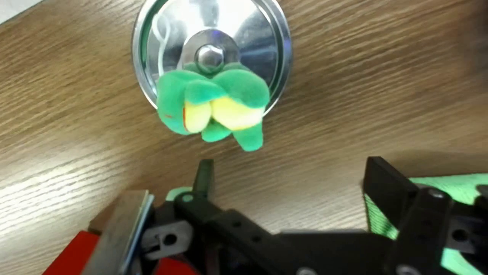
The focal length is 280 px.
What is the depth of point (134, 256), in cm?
8.3
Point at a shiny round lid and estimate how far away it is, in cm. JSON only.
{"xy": [259, 44], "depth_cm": 16.4}
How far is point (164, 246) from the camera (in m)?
0.100
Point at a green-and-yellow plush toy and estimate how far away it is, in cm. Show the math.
Location: (229, 108)
Edges: (157, 95), (264, 111)
Size in the image = sqrt((264 - 157)^2 + (111 - 95)^2) = 108 px
True size ≈ 5.4 cm
Distance from the camera = focal length * true size / size in the image = 280 * 5.4 / 108 = 14.0 cm
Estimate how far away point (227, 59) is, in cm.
16.7
